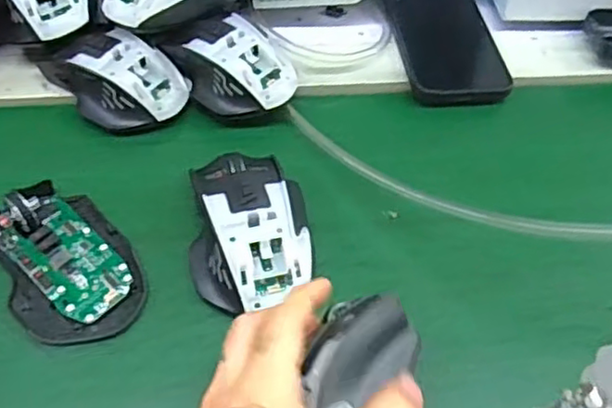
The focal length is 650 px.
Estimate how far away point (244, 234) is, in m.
0.386
